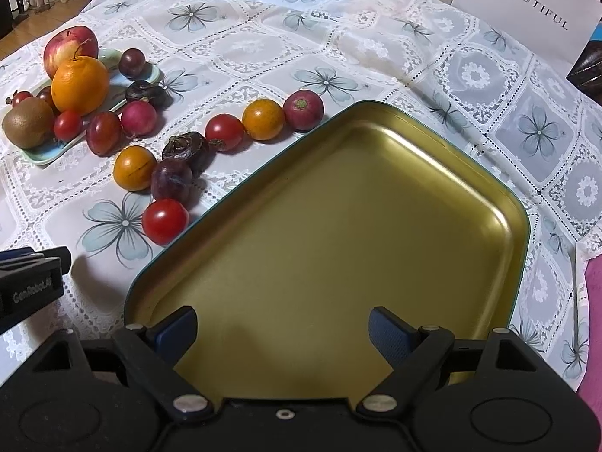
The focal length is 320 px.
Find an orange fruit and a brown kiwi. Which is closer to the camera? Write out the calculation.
Orange fruit: pixel (263, 117), depth ≈ 26.2 cm
Brown kiwi: pixel (27, 124), depth ≈ 22.8 cm
Compare the depths: 22.8 < 26.2
Closer to the camera: brown kiwi
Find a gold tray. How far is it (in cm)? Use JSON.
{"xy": [371, 212], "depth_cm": 25.8}
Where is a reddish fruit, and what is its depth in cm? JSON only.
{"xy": [164, 218], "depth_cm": 20.6}
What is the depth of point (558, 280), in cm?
29.4
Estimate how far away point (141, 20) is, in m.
0.360
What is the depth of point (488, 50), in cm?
36.6
